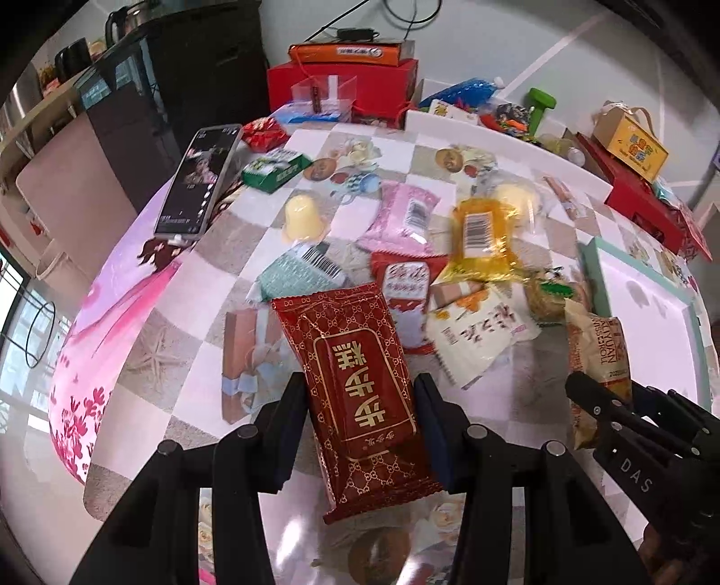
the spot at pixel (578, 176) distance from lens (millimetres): 326
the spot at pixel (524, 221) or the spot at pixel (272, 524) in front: spot at pixel (272, 524)
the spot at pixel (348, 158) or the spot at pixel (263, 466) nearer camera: spot at pixel (263, 466)
